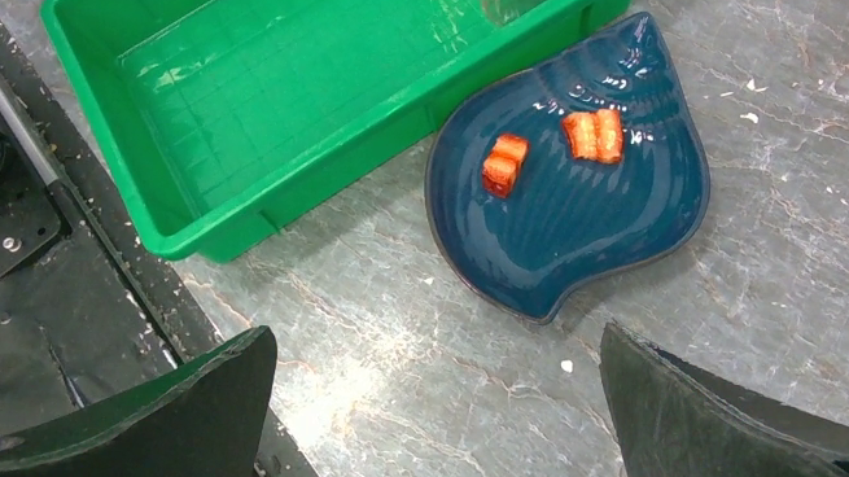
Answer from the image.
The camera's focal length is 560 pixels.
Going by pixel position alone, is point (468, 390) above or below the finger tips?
below
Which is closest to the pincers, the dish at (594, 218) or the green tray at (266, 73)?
the dish
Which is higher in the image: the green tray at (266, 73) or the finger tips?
the green tray at (266, 73)
